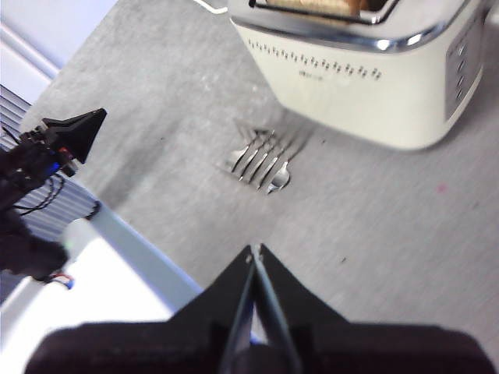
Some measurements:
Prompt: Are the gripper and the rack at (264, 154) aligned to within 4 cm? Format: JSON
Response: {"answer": false}

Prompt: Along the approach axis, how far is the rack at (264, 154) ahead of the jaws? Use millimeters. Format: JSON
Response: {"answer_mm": 390}

